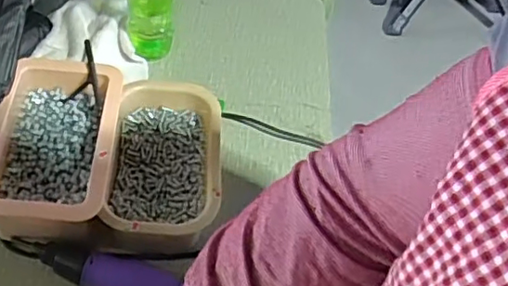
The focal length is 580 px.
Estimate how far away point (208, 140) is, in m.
0.617
